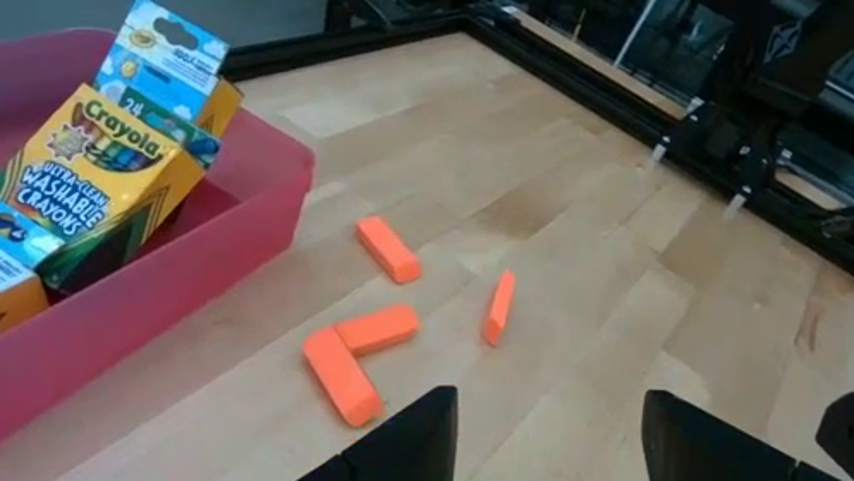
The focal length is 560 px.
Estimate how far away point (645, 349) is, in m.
0.432
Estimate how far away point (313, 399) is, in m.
0.314
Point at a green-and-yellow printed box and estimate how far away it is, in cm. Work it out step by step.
Pixel: (100, 177)
Edge pixels: (31, 137), (141, 241)
Apparent size = √((141 - 31)² + (241 - 137)²) = 151 px
True size ≈ 8.1 cm
Distance = focal length · true size / apparent size = 560 · 8.1 / 151 = 30.0 cm
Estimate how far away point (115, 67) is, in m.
0.339
